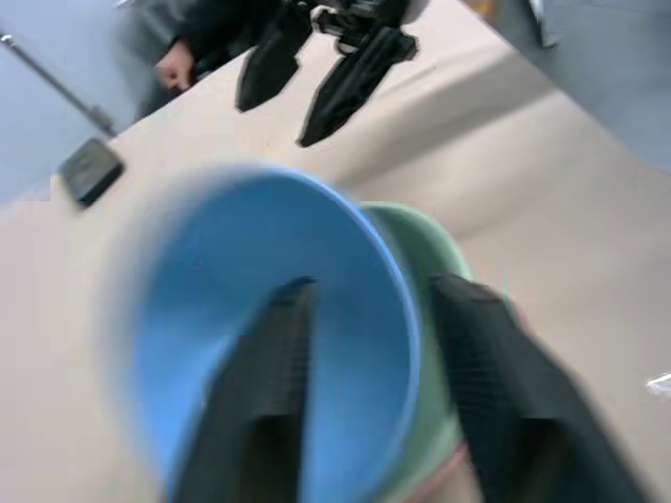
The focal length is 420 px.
* **deeper object, point (369, 40) vs point (421, 77):** Point (421, 77).
* **point (153, 392) distance from lens:** 15.3 centimetres.
* **distance between point (501, 346) and point (369, 40):** 19.9 centimetres.
* **3D distance between point (505, 95) and point (421, 77):** 8.6 centimetres.
* **point (505, 95) depth value:** 32.3 centimetres.
* **point-to-point distance point (350, 103)–point (153, 392):** 16.9 centimetres.
* **depth at point (366, 180):** 34.0 centimetres.
* **point (350, 103) camera distance:** 22.3 centimetres.
